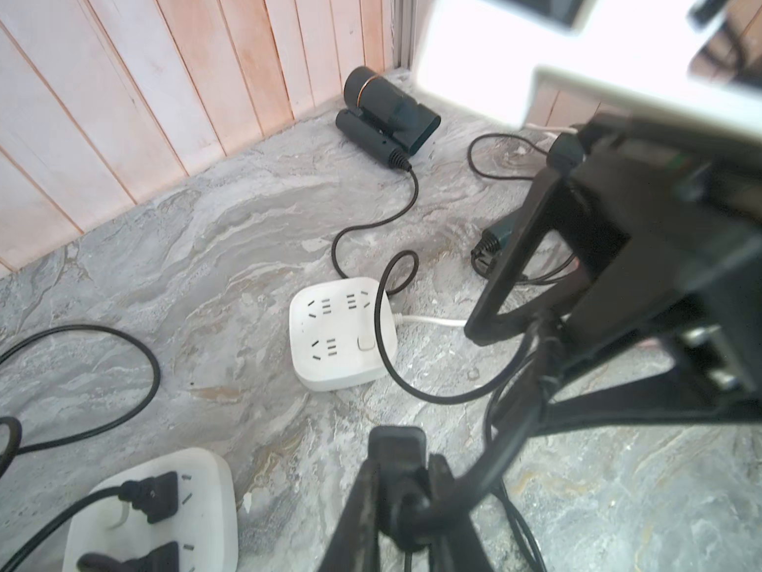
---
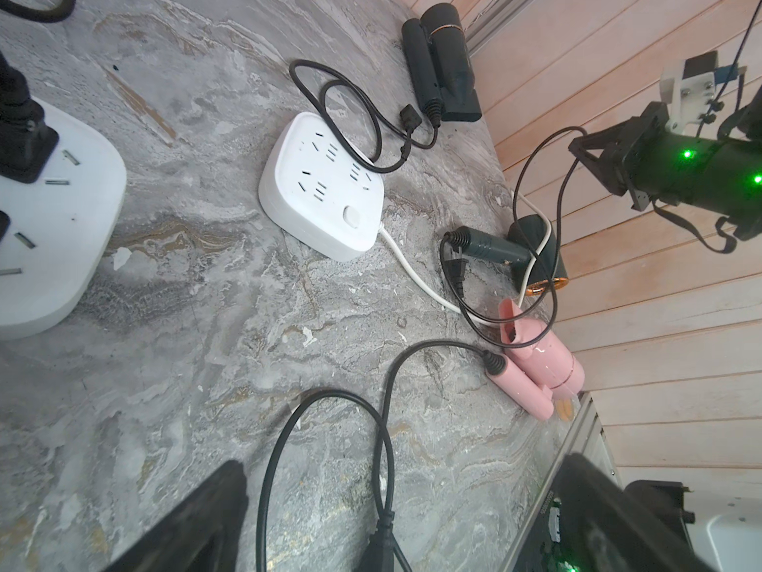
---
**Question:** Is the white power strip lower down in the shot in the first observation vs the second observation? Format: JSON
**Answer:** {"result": "yes"}

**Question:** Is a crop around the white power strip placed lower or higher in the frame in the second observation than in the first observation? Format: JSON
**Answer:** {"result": "higher"}

